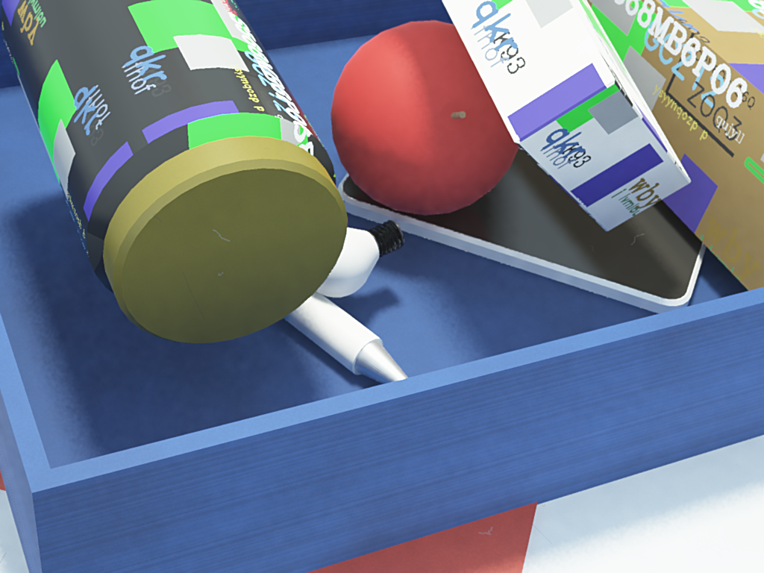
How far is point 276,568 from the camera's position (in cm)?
39.5

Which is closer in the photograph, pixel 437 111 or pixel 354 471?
pixel 354 471

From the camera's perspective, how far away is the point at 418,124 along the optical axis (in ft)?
1.572

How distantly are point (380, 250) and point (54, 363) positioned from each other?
0.127m

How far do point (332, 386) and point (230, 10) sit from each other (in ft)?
0.453

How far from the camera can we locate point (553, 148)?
42.7 centimetres

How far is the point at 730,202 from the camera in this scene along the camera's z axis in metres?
0.508

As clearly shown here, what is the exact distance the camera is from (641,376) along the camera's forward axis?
410 mm

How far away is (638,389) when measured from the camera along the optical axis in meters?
0.414

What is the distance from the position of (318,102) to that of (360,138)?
4.59 inches

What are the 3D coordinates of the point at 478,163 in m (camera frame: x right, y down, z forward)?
(0.037, -0.047, 0.490)

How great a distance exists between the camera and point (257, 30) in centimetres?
62.0

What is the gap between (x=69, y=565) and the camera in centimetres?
35.1

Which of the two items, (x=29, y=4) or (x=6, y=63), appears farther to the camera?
(x=6, y=63)

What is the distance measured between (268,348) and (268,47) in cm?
21.0

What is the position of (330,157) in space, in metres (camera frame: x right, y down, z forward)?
(-0.023, -0.058, 0.569)

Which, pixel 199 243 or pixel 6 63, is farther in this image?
pixel 6 63

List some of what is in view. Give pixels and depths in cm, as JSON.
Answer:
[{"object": "jar", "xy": [180, 160], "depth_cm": 37.2}]
